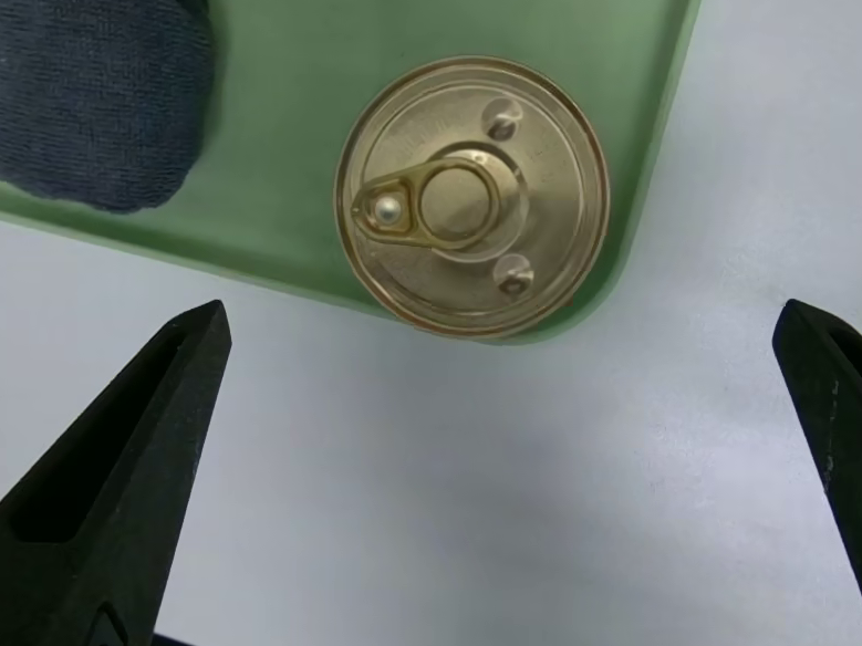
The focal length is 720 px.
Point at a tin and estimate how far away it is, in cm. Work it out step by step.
Pixel: (498, 311)
Opposite edges: (427, 329), (521, 65)
Apparent size = √((521 − 427)² + (329 − 65)²) = 280 px
Physical size ≈ 6.8 cm
Distance from the camera = focal length × physical size ÷ apparent size = 720 × 6.8 ÷ 280 = 17.5 cm
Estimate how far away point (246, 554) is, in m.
0.249
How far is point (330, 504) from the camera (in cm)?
24.0
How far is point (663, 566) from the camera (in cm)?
22.3
